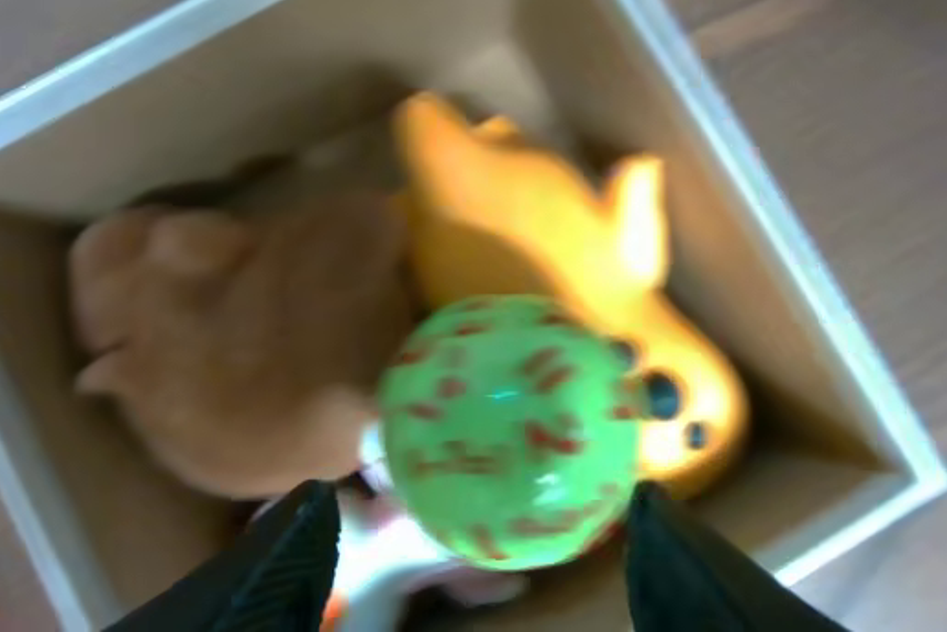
* **pre-approach end effector alignment for the container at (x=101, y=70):** left: 0.09m and up: 0.06m
* **tool tip to the tan plush toy at (x=230, y=346):** 0.09m
* **the yellow toy at (x=613, y=283) ahead of fingertips along the approach axis:** 0.09m
* **axial distance tip to the container:** 0.09m
